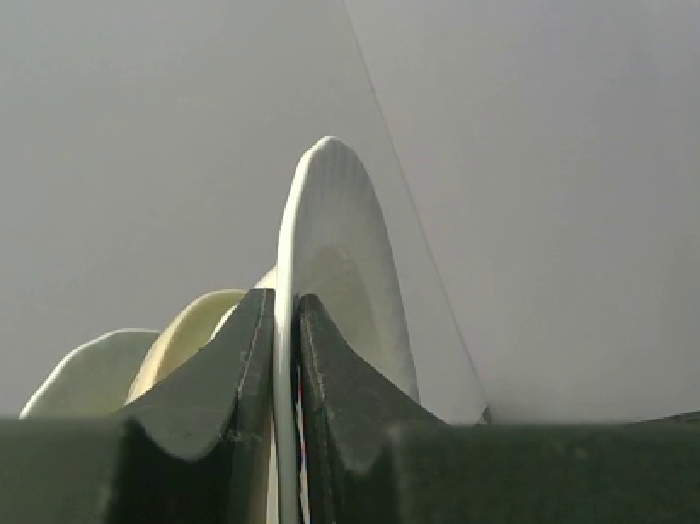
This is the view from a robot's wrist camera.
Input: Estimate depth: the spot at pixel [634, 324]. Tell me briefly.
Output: Estimated at 586 millimetres.
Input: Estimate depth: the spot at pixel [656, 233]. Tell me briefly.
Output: Estimated at 530 millimetres.
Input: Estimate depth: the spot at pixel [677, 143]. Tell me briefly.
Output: Estimated at 484 millimetres.
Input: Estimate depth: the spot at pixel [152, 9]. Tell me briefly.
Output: Estimated at 444 millimetres.
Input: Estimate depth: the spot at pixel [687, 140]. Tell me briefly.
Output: Estimated at 479 millimetres.
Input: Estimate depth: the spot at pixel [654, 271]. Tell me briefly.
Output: Estimated at 548 millimetres.
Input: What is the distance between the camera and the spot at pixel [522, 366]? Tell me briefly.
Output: It's about 694 millimetres away.
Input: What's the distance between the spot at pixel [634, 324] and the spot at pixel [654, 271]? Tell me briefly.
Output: I get 59 millimetres.
